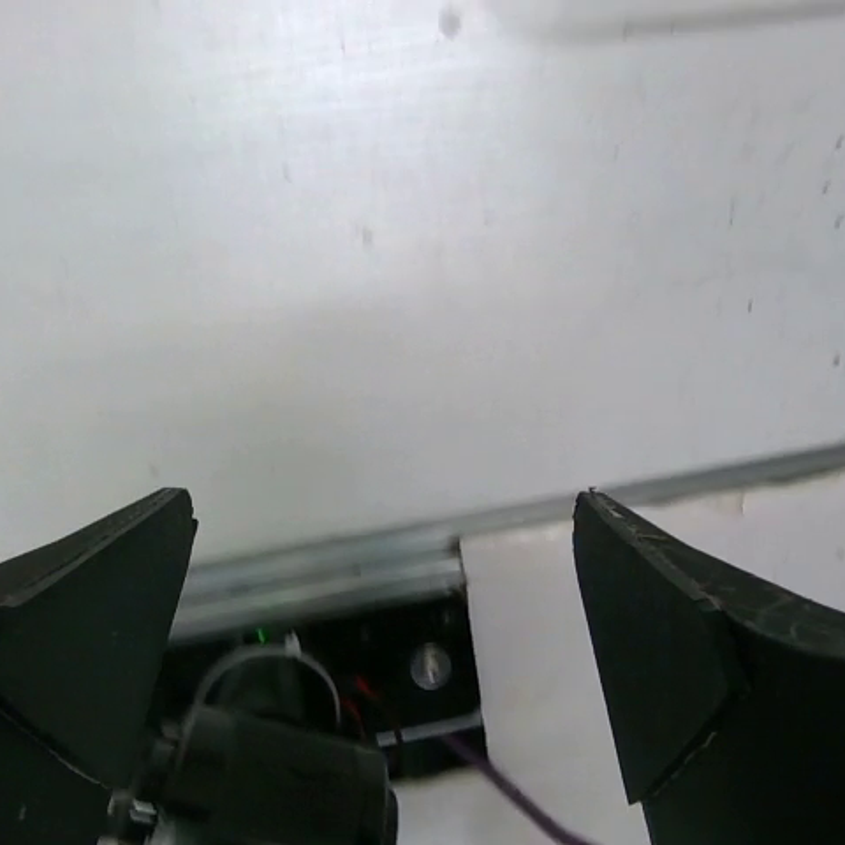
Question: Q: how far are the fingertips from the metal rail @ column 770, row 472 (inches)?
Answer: about 10.6 in

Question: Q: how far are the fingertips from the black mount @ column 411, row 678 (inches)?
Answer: about 8.5 in

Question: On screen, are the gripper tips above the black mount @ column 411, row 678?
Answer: yes

